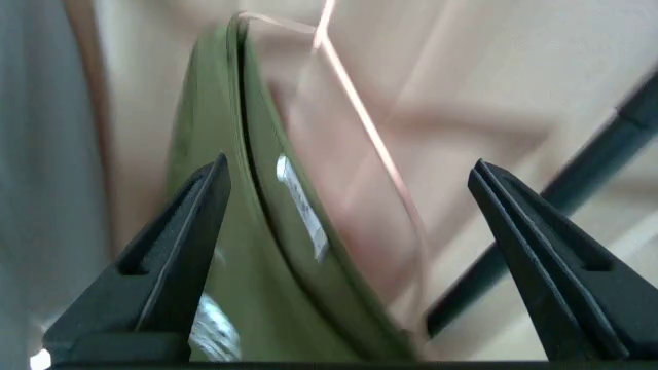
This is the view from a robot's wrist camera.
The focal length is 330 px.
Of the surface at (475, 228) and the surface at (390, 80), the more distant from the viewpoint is the surface at (475, 228).
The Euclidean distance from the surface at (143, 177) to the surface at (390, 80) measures 14.1 inches.
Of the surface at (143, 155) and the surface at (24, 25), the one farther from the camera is the surface at (143, 155).
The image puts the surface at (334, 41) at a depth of 12.8 inches.
